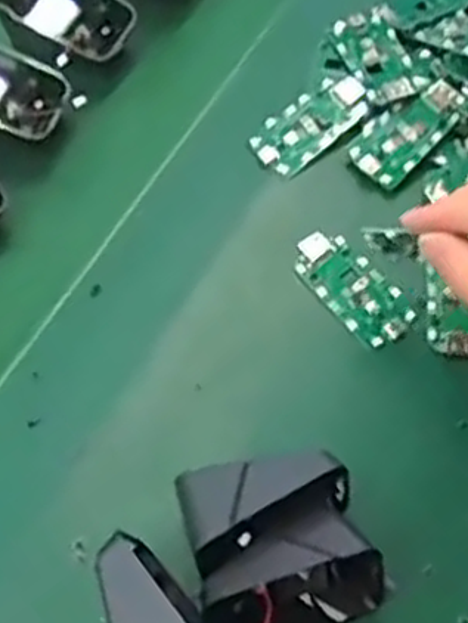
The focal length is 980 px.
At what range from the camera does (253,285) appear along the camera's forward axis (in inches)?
18.20

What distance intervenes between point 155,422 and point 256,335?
0.200 feet

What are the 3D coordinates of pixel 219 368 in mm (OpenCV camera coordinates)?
(-6, 26, 440)

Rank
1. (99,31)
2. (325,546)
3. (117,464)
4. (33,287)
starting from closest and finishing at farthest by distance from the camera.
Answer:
(325,546), (117,464), (33,287), (99,31)

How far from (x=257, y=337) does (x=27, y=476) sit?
119 mm

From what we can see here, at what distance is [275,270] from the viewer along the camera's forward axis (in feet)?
1.53

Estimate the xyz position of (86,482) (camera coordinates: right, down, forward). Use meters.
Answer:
(-0.064, 0.074, 0.427)

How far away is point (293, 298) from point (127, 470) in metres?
0.11

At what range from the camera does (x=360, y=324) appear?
45.1 cm

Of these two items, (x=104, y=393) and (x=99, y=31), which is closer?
(x=104, y=393)

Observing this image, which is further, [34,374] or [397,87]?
[397,87]

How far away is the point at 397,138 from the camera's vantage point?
0.49 metres

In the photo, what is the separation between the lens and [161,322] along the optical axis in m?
0.46

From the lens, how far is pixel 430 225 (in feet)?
1.28

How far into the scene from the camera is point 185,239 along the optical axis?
0.47 m

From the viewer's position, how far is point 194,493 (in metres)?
0.38

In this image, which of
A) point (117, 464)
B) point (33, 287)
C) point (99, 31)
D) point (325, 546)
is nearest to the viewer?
point (325, 546)

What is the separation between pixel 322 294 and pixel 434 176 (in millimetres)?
88

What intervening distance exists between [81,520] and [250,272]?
13.9 centimetres

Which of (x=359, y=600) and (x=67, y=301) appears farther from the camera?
(x=67, y=301)

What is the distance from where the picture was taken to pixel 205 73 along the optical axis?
1.756 ft

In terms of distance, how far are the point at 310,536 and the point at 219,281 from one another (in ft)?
0.48

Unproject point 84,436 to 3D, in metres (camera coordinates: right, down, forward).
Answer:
(-0.066, 0.056, 0.436)
